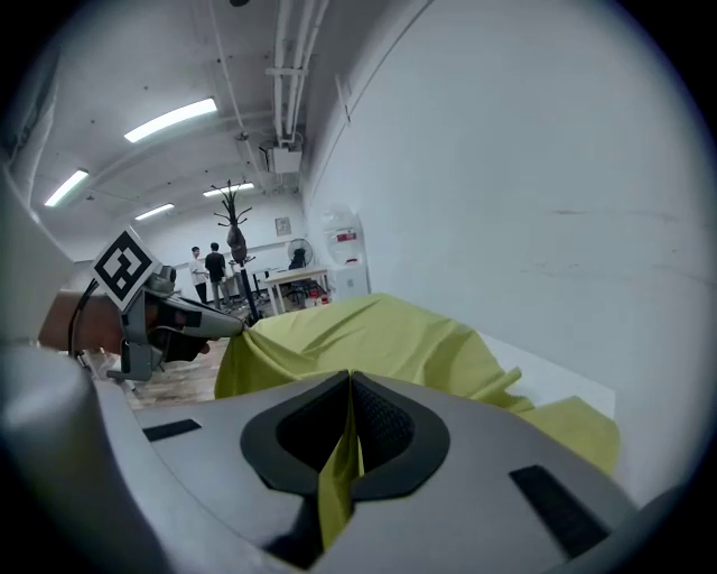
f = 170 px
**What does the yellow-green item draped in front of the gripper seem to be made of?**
It seems to be made of fabric.

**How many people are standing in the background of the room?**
Two people

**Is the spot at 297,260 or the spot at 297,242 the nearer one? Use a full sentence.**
Weighing the spot at 297,260 against the spot at 297,242 for camera distance, the nearer is the spot at 297,260.

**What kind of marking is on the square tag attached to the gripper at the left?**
A black and white blocky code

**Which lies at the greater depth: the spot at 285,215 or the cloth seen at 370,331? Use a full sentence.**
Ranking the spot at 285,215 and the cloth seen at 370,331 by depth, the farther comes out as the spot at 285,215.

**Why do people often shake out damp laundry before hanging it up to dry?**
Shaking it out helps loosen wrinkles so it dries smoother.

